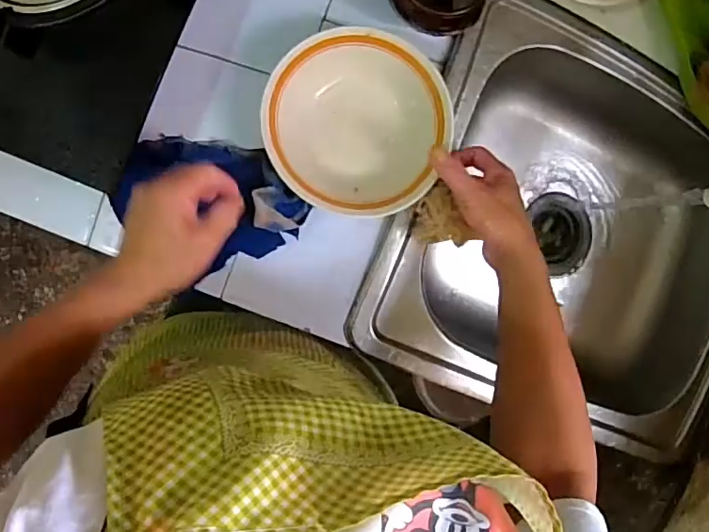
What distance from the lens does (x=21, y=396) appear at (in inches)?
12.81

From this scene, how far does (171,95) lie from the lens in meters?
0.555

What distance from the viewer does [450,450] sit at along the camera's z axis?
0.887ft

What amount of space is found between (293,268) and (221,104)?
0.183 meters

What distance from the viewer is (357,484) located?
9.71 inches

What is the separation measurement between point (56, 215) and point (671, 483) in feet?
2.707

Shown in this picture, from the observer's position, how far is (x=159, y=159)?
1.813 feet

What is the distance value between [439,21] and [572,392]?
34.4 centimetres

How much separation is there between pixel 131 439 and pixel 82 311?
6.49 inches

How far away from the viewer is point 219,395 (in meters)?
0.266

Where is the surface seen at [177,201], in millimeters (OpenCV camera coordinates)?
(-128, -48, 409)

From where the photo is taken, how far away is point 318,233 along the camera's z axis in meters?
0.585

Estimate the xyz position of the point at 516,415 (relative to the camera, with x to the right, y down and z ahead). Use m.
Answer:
(0.127, 0.112, 0.422)

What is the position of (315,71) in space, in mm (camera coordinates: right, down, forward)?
(-33, -190, 545)

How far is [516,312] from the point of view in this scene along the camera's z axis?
0.463m

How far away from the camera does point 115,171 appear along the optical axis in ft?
1.532

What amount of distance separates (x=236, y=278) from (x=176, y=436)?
35.7 cm
